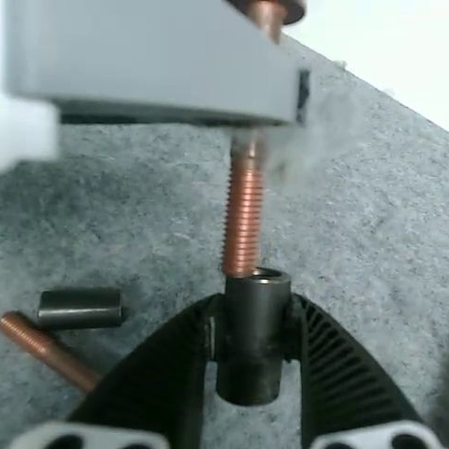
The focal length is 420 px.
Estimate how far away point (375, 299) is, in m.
0.26
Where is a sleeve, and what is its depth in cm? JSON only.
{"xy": [81, 307], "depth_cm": 18.9}
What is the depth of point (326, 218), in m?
0.29
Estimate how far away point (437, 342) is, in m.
0.25
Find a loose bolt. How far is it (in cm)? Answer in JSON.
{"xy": [45, 347], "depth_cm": 17.9}
